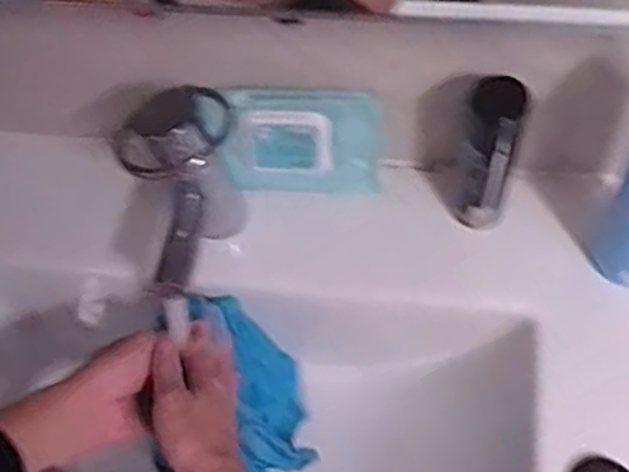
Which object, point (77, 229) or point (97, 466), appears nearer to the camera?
point (77, 229)

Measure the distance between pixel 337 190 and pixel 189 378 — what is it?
0.771ft

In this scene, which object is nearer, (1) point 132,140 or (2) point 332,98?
(1) point 132,140

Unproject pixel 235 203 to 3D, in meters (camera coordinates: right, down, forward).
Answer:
(-0.069, -0.028, 0.692)

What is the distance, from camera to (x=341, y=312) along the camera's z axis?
697 mm

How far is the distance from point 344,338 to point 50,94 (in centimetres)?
35.9

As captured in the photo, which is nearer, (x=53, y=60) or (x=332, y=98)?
(x=332, y=98)

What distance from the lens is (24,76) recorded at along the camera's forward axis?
73.7 cm

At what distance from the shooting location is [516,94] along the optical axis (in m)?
0.563

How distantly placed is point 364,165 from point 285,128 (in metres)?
0.078

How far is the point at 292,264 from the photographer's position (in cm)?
71.1

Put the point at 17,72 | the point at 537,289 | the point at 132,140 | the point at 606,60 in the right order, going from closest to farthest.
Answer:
1. the point at 132,140
2. the point at 606,60
3. the point at 537,289
4. the point at 17,72

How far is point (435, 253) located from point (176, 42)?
29.0cm

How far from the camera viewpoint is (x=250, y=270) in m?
0.712

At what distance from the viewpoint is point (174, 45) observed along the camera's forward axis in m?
0.688

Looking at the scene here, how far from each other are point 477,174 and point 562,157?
12.3 centimetres

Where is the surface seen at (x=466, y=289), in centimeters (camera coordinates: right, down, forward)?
(12.9, 4.6, 66.6)

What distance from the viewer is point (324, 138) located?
0.664m

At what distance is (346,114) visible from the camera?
0.645 metres

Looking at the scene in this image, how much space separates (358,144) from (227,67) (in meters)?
0.133

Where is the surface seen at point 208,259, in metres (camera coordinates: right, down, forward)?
(-0.094, 0.021, 0.705)

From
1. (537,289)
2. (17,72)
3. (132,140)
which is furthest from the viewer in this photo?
(17,72)

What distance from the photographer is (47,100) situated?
0.750m
